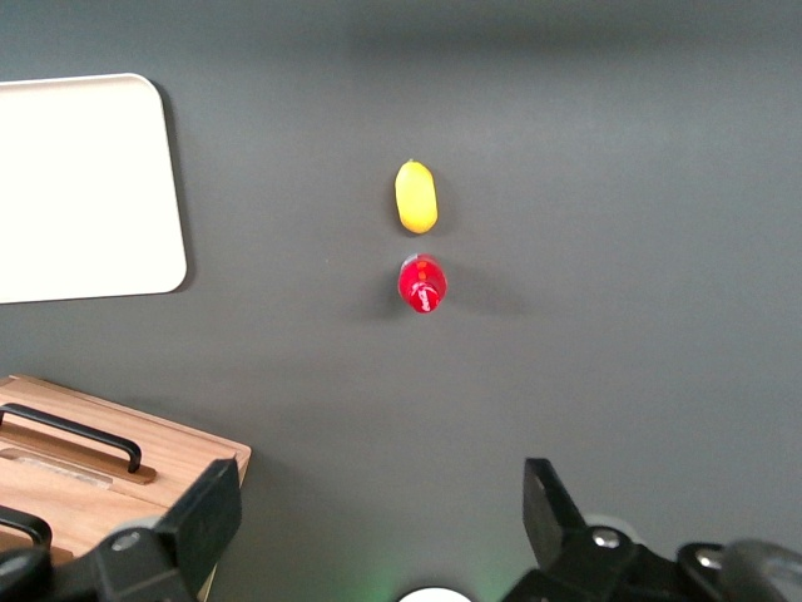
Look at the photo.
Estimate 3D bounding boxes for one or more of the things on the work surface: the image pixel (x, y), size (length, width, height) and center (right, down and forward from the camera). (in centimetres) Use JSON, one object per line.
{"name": "red bottle", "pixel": [422, 282], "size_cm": [5.3, 5.3, 11.3], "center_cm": [2.4, -2.4, 56.6]}

